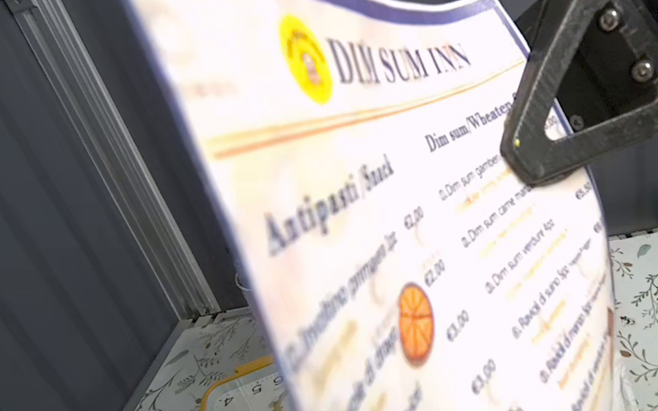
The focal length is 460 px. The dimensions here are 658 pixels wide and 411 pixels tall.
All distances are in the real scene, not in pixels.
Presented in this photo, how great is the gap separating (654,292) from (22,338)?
658mm

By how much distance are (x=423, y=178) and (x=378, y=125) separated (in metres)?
0.02

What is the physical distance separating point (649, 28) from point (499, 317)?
12.0cm

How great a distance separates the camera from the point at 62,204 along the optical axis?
2.047 feet

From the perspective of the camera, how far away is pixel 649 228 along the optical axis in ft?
1.95

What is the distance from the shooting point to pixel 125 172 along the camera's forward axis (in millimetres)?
686

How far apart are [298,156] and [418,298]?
3.9cm

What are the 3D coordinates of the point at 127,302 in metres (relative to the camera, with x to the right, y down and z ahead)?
(-0.241, 0.114, 0.693)

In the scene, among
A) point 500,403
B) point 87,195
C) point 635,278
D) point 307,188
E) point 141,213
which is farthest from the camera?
point 141,213

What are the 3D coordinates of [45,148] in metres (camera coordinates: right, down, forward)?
(-0.299, -0.063, 0.616)

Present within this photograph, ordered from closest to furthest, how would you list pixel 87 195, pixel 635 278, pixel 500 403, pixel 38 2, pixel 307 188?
pixel 307 188 → pixel 500 403 → pixel 635 278 → pixel 38 2 → pixel 87 195

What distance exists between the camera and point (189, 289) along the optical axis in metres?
0.76

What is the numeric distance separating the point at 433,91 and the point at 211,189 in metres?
0.07

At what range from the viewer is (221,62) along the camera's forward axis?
65 millimetres

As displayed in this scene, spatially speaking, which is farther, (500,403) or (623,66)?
(623,66)

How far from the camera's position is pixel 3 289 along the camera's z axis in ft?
1.80

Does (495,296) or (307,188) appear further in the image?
(495,296)

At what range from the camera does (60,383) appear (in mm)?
589

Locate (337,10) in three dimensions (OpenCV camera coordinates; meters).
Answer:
(0.002, -0.036, 0.091)

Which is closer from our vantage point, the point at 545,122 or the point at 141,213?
the point at 545,122

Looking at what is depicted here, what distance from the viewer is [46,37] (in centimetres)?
61.3

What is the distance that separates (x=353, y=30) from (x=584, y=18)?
99 mm

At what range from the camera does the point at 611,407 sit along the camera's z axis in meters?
0.13
